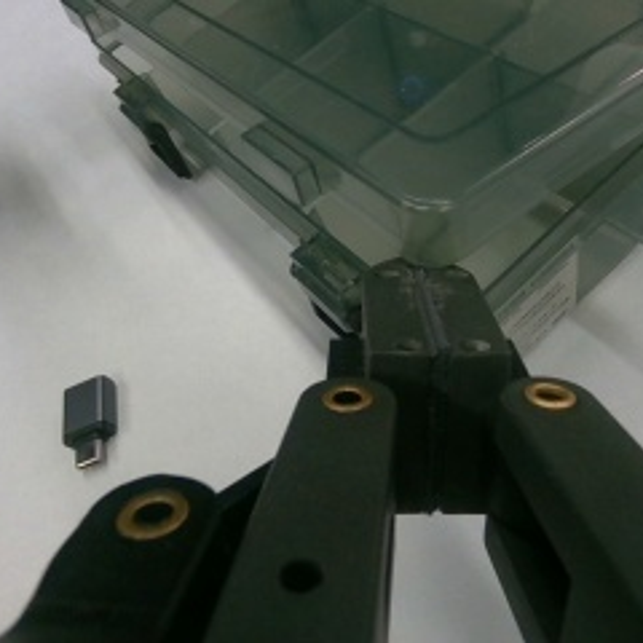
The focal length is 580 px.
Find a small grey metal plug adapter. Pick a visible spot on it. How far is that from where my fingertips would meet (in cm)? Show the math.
Where the fingertips would meet: at (417, 355), depth ≈ 11.2 cm
Small grey metal plug adapter: at (89, 397), depth ≈ 17.1 cm
Ahead = object depth - fingertip depth = 17.1 - 11.2 = 5.9 cm
Right of the fingertips ≈ -9.2 cm
Down from the fingertips ≈ 1.6 cm
Distance = √(ahead² + right² + down²) = √(5.9² + (-9.2)² + 1.6²) = 11.0 cm
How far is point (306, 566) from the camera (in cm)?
5.1
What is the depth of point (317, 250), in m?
0.129
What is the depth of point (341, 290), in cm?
12.4
